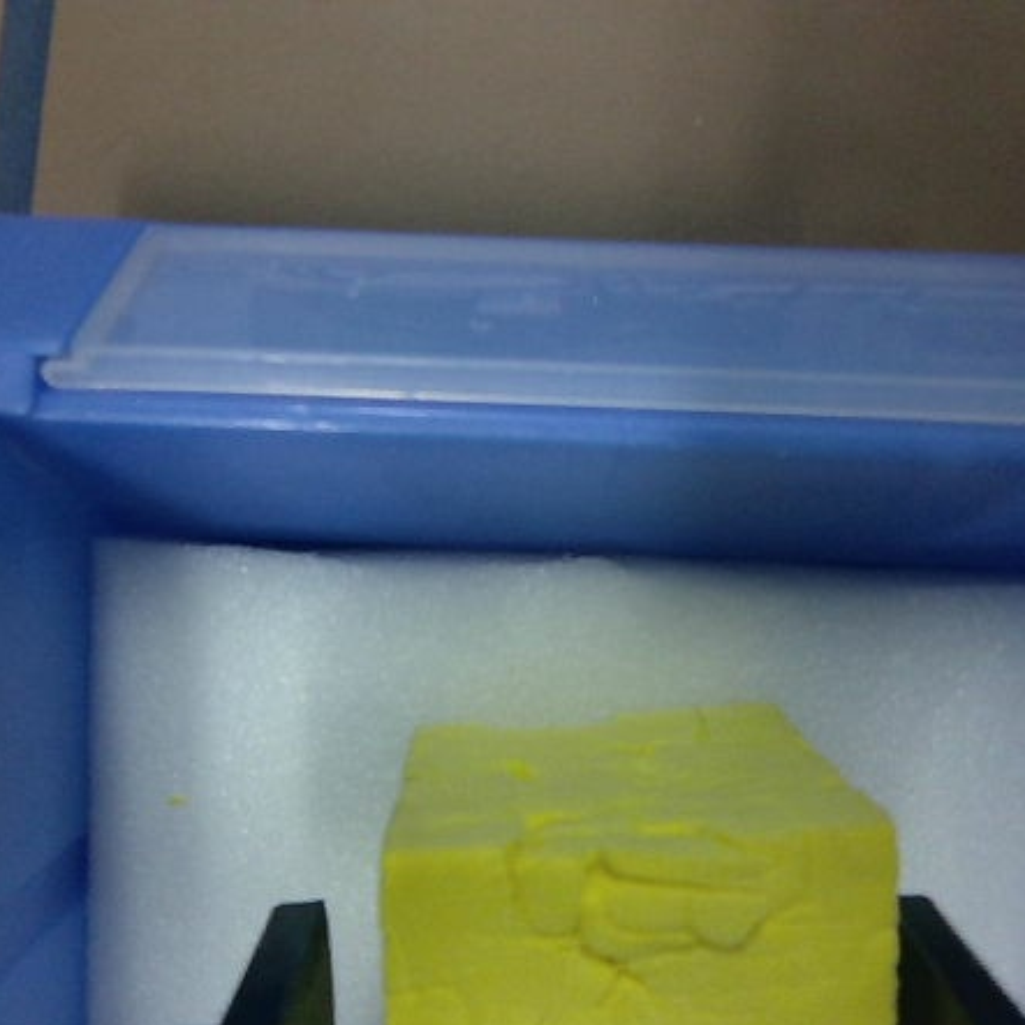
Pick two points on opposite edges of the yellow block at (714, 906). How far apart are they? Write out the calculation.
Actual size ~ 5.9 cm
Opposite edges: (380, 906), (896, 906)
Size in pixels = 896 - 380 = 516 px
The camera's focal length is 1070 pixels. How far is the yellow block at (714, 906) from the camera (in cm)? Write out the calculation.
Distance from the camera = focal length * actual size / size in pixels = 1070 * 5.9 / 516 = 12.2 cm
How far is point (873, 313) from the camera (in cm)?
15.4
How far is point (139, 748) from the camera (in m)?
0.18
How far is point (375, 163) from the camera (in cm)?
20.6
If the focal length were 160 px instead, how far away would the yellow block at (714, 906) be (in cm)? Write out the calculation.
Distance from the camera = focal length * actual size / size in pixels = 160 * 5.9 / 516 = 1.8 cm
